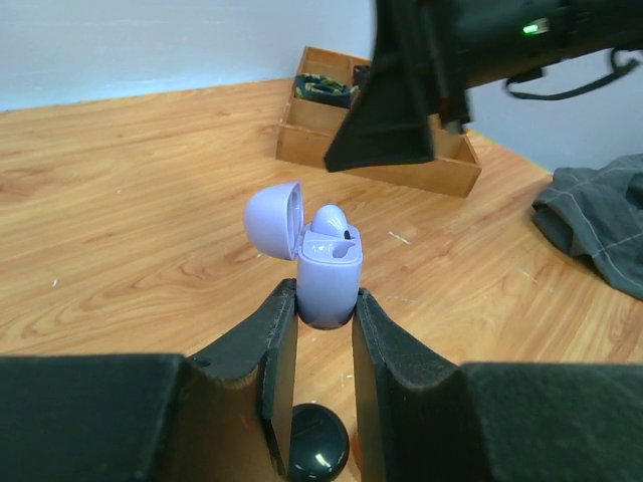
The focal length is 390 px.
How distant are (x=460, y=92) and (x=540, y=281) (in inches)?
11.24

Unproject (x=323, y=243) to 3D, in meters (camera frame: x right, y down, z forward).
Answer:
(-0.001, 0.000, 0.125)

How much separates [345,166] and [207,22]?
471mm

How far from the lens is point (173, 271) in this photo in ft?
1.10

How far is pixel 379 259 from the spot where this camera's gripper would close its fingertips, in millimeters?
257

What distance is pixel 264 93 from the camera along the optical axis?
2.130ft

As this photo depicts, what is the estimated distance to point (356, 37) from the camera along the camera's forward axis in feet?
2.71

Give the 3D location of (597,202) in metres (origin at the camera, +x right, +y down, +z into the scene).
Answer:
(0.320, -0.050, 0.460)

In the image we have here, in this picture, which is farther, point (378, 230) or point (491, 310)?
point (378, 230)

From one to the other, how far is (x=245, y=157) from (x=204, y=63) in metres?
0.25

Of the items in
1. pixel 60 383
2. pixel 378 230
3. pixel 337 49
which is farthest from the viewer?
pixel 337 49

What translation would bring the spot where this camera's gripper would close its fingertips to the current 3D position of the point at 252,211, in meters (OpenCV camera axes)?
(-0.023, -0.029, -0.027)

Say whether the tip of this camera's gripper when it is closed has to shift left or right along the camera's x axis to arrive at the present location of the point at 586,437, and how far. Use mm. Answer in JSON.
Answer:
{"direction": "right", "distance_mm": 21}

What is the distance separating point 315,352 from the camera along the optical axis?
30.4cm

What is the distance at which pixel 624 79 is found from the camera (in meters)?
0.61

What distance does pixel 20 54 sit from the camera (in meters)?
0.47

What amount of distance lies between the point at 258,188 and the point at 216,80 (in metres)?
0.32

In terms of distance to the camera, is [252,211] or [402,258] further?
[402,258]

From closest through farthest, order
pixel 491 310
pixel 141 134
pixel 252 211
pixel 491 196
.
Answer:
pixel 252 211
pixel 491 310
pixel 141 134
pixel 491 196

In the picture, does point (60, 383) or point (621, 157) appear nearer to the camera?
point (60, 383)

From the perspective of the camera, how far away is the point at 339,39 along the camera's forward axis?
79.6 centimetres

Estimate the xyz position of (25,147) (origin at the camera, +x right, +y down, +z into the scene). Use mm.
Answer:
(-327, -105, 419)

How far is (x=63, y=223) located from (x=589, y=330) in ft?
1.67

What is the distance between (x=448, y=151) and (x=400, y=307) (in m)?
0.31

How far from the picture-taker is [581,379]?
0.107ft

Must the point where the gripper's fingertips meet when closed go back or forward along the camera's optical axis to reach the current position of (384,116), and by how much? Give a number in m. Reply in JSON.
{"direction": "forward", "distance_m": 0.096}

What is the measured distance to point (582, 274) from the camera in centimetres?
45.3
